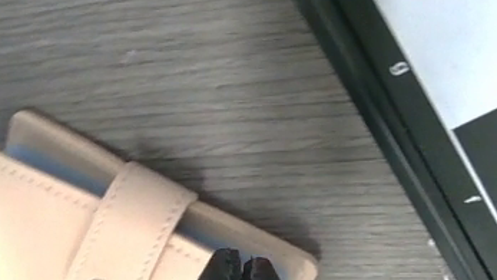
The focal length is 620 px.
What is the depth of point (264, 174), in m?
0.179
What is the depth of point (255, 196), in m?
0.183
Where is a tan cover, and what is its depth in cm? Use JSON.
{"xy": [46, 240], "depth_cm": 18.2}
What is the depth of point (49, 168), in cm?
19.1
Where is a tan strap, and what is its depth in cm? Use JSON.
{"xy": [142, 204], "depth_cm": 17.1}
